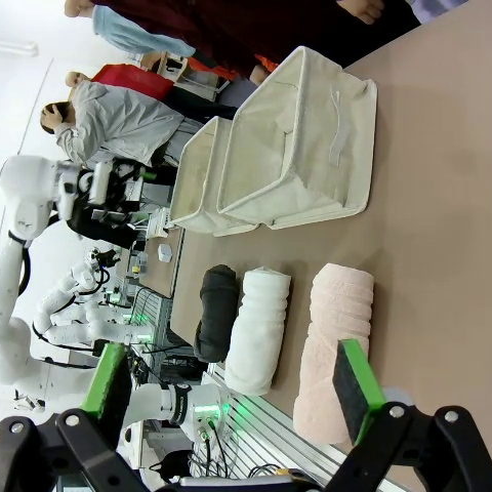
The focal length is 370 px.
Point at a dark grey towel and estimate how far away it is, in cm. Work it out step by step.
Pixel: (219, 292)
Edge pixels: (211, 361), (223, 266)
Size in pixels = √((223 − 211)² + (361 − 266)²) = 96 px
Real size ≈ 20.7 cm
Distance = focal length × real size / size in pixels = 370 × 20.7 / 96 = 79.8 cm
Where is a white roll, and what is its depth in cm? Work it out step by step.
Pixel: (255, 343)
Edge pixels: (245, 393), (270, 271)
Size in pixels = √((270 − 245)² + (393 − 271)²) = 125 px
Real size ≈ 20.8 cm
Distance = focal length × real size / size in pixels = 370 × 20.8 / 125 = 61.6 cm
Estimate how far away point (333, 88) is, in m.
0.485
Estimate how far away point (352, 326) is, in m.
0.419
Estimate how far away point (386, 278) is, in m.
0.441
